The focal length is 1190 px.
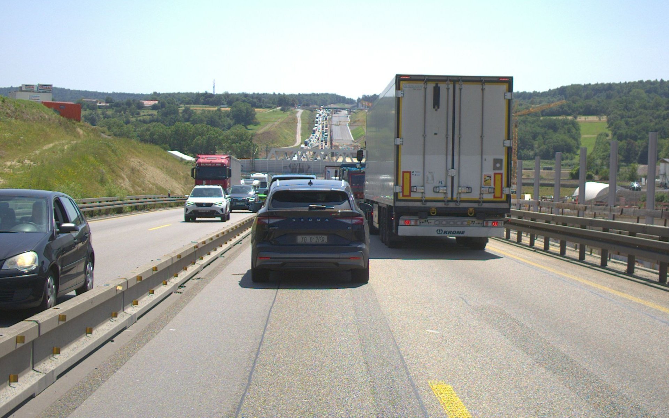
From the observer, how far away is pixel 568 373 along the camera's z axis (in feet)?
32.4

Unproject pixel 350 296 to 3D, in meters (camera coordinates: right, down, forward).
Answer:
(0.25, 1.24, 16.30)

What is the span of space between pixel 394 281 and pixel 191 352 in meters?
8.48

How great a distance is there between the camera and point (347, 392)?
8829 millimetres

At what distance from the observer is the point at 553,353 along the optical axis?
11.2m

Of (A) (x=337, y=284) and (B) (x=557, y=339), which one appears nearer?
(B) (x=557, y=339)

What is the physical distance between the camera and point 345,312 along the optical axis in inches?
567

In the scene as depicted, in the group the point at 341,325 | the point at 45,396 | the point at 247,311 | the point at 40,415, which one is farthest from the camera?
the point at 247,311

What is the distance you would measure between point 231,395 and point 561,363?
3.21 metres

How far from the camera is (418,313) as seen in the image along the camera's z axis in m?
14.4

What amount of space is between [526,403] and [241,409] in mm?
2027

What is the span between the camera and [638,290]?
17871mm

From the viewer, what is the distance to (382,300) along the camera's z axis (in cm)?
1597

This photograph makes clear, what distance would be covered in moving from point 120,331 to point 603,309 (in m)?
6.49

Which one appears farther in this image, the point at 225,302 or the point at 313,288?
the point at 313,288

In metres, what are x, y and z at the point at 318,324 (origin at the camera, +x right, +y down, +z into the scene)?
(-0.15, 1.31, 13.17)

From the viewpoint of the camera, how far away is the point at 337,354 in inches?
426

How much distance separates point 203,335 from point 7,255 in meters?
2.89

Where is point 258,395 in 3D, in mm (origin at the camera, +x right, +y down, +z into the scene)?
(-541, 1378, 8693)

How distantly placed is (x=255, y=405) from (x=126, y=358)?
260cm

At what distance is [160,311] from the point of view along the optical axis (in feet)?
46.7

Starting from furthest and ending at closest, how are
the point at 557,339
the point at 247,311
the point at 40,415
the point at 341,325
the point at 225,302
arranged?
the point at 225,302 → the point at 247,311 → the point at 341,325 → the point at 557,339 → the point at 40,415

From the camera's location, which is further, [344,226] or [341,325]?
[344,226]
